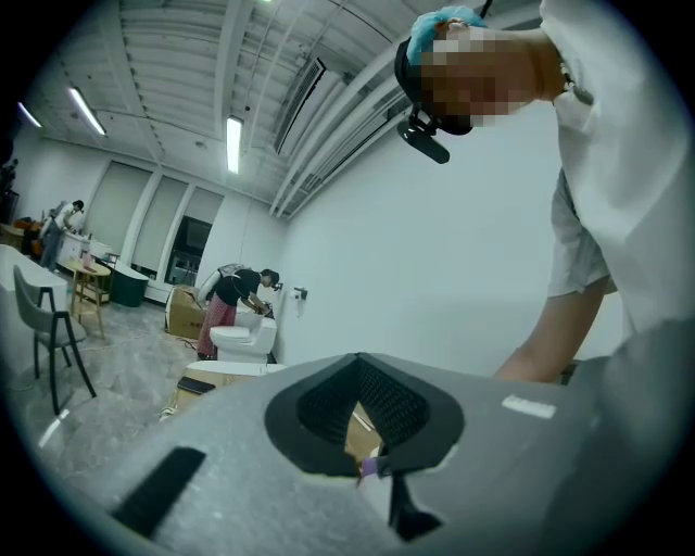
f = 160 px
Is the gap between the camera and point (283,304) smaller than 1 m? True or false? False
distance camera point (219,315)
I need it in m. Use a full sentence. The range from the camera to point (219,315) is 1.62 m.
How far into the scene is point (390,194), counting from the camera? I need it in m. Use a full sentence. The depth of point (390,194) is 0.97 m.
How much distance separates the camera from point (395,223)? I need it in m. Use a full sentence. The range from the camera to point (395,223) is 0.87 m.
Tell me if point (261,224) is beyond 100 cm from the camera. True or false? True
